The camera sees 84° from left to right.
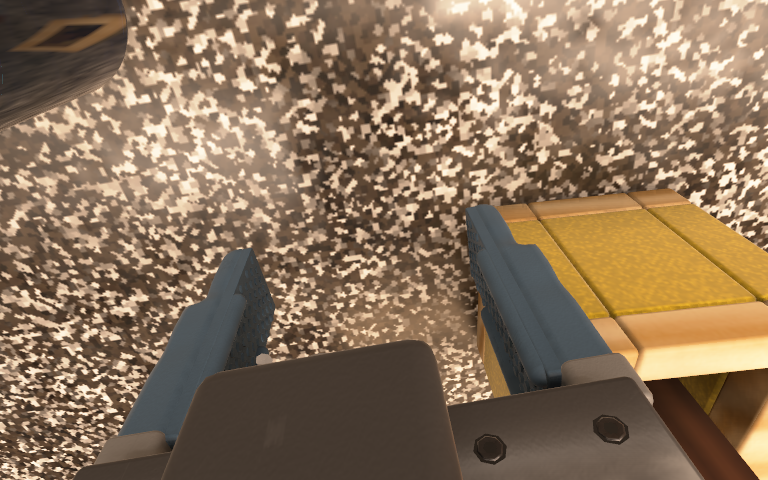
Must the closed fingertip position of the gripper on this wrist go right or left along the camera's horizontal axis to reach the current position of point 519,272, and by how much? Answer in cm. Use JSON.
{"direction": "right", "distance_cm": 4.2}

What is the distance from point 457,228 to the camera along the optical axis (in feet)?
0.756

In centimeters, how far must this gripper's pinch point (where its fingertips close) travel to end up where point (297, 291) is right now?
10.0

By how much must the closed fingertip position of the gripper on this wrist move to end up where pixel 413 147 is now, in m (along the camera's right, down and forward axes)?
(0.021, -0.051, 0.047)

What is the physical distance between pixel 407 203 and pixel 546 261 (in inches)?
4.45

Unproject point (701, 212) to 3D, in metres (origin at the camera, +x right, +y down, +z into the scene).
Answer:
(0.148, -0.013, 0.200)

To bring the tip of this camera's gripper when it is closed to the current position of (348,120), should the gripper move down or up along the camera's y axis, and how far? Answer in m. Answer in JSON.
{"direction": "up", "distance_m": 0.062}

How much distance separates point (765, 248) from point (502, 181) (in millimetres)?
168

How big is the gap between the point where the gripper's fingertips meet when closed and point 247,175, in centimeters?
8.6

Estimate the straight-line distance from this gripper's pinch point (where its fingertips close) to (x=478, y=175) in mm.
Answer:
88

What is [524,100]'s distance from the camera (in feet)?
0.646

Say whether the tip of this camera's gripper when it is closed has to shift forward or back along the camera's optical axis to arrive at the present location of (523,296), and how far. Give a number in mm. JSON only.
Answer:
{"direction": "back", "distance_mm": 53}

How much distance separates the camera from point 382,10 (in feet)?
0.573

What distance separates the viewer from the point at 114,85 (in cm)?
18.3

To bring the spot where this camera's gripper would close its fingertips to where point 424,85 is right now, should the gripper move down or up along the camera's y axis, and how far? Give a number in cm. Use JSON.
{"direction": "up", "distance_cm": 7.6}

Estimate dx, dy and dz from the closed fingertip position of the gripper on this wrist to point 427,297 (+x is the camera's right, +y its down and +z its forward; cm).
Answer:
(3.3, 2.7, 9.6)

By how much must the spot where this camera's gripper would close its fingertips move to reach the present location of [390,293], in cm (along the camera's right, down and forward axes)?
(1.1, 2.4, 9.3)

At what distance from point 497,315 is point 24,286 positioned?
25.3 cm

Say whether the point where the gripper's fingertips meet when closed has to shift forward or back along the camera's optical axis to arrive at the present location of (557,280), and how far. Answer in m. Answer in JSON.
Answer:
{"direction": "back", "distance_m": 0.050}

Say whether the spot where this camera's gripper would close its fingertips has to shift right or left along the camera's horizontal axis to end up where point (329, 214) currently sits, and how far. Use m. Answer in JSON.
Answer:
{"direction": "left", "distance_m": 0.021}
